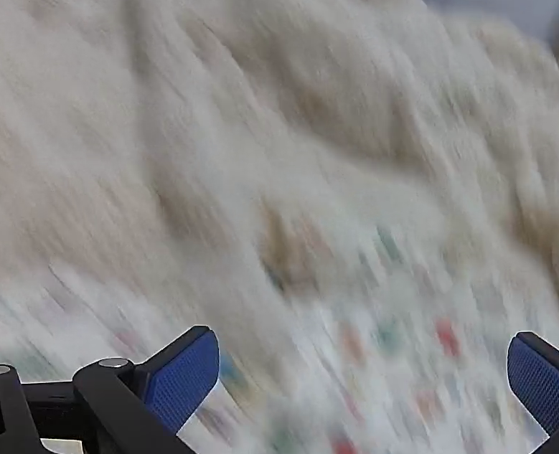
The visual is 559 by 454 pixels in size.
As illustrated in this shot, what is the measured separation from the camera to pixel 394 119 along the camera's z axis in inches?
17.12

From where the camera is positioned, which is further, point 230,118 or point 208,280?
point 230,118

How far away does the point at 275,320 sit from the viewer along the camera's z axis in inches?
9.40

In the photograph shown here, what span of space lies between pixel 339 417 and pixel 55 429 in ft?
0.469

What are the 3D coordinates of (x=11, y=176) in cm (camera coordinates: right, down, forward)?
(-13.6, -2.3, 24.4)

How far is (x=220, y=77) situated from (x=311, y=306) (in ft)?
0.820

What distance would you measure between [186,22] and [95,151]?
0.209 m

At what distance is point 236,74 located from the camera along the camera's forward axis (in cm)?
44.9

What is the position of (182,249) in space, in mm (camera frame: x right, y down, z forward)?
(-48, 12, 263)

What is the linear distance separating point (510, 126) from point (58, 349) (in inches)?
18.30

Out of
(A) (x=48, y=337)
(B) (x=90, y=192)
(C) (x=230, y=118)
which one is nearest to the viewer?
(A) (x=48, y=337)

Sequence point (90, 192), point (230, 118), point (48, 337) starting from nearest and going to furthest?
1. point (48, 337)
2. point (90, 192)
3. point (230, 118)

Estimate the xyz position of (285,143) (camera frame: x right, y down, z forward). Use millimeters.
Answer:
(4, -65, 417)

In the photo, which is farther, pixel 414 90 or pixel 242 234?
pixel 414 90

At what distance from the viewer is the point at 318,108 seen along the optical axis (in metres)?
0.444

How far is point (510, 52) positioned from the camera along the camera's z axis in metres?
0.945

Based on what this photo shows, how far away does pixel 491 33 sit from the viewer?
933mm

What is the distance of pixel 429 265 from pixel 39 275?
21.8 cm

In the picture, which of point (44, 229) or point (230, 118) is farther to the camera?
point (230, 118)

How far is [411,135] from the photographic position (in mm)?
432

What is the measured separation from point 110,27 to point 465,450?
1.370 feet

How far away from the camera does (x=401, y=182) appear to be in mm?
411

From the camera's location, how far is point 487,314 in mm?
291
